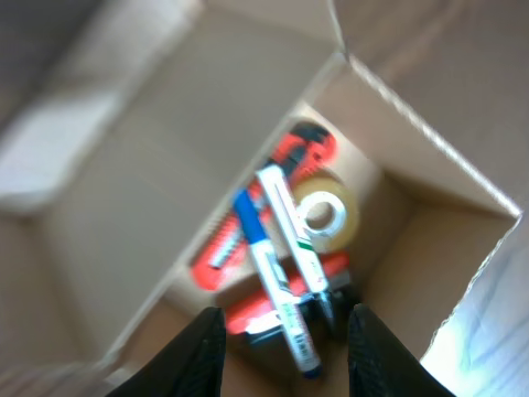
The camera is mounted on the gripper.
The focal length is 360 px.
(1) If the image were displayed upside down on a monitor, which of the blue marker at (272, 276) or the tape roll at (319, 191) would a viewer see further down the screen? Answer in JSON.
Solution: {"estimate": "the tape roll"}
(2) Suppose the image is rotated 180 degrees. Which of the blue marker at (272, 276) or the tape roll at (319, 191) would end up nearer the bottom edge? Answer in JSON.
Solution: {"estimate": "the tape roll"}
